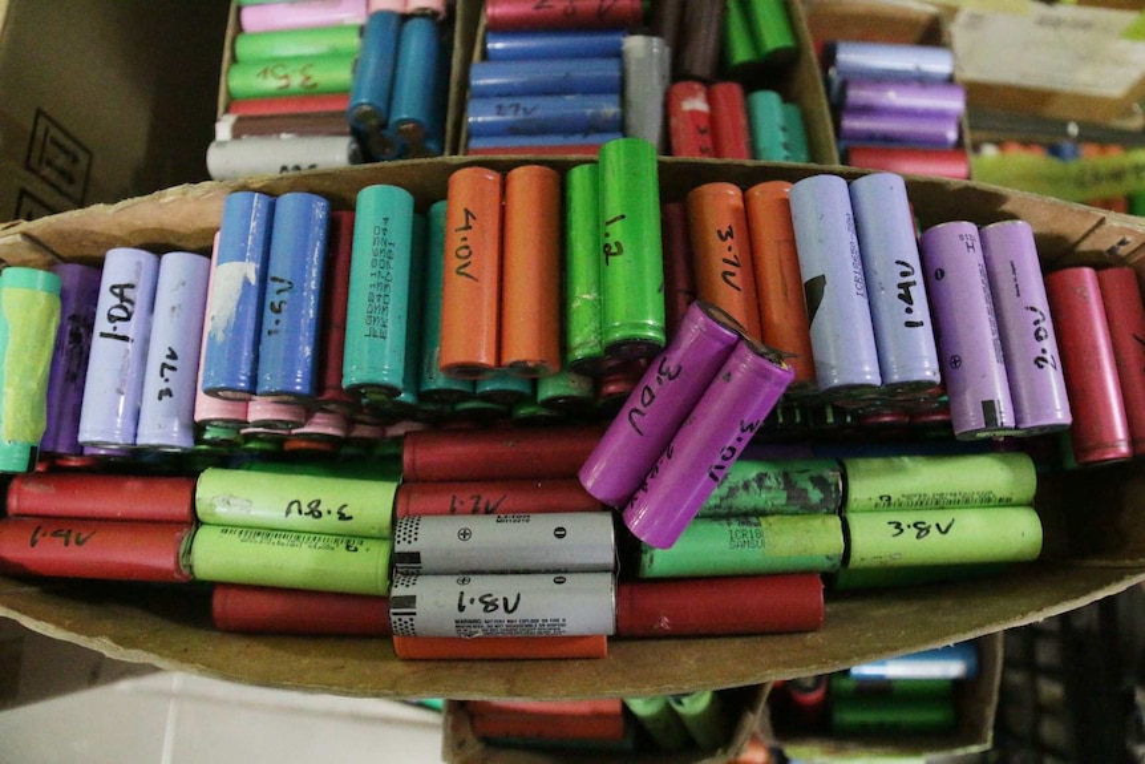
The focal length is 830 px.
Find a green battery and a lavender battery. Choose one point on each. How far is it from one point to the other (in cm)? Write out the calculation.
Green battery: pixel (630, 250), depth ≈ 23.9 cm
Lavender battery: pixel (836, 288), depth ≈ 24.0 cm
Offset in the image plane ≈ 6.1 cm
Depth offset = 24.0 - 23.9 = 0.1 cm
Straight-line distance = √(offset in the image plane² + depth offset²) = √(6.1² + 0.1²) = 6.1 cm
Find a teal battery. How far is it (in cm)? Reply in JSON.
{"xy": [379, 291], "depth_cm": 25.3}
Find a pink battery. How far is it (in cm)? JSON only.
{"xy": [707, 444], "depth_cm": 22.4}
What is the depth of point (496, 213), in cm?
25.9
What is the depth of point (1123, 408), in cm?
26.3
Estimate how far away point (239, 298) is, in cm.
25.6
